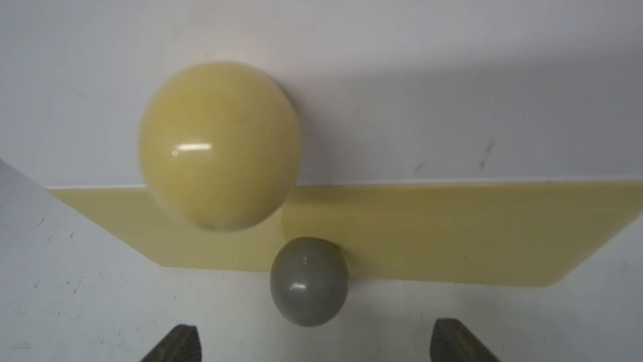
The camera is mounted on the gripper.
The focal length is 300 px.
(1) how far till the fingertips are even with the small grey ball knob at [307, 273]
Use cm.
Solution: About 1.3 centimetres
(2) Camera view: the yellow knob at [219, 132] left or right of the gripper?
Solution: Left
